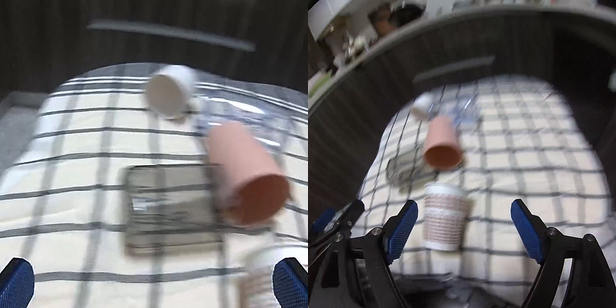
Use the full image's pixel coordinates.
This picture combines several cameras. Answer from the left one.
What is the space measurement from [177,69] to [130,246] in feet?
0.857

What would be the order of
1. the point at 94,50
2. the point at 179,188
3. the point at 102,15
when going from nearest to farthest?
the point at 179,188
the point at 102,15
the point at 94,50

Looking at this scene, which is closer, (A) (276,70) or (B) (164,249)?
(B) (164,249)

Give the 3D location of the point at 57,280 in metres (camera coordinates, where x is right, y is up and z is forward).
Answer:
(-0.081, -0.105, 0.217)

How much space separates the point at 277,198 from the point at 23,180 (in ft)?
0.883

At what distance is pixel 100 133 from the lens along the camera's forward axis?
0.377m

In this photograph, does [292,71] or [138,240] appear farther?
[292,71]

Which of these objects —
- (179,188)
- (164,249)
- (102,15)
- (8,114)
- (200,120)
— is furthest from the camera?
(8,114)

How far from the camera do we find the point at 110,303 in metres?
0.208

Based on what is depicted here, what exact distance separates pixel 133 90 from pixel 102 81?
2.37 inches

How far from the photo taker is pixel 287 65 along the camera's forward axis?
0.966 meters

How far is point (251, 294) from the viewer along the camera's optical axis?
206 mm

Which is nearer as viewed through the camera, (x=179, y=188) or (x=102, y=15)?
(x=179, y=188)

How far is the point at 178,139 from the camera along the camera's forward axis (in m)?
0.386

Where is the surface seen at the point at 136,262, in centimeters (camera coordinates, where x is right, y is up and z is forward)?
(-1.5, -9.4, 24.1)

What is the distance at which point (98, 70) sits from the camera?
524mm

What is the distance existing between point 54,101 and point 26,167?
0.150 metres

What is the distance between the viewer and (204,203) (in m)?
0.296

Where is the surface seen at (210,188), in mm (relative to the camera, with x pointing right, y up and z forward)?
(57, -35, 288)

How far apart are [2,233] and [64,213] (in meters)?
0.065

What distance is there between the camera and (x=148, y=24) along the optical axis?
96.8cm

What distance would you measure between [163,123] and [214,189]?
0.523 ft

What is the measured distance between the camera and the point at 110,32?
3.292 ft
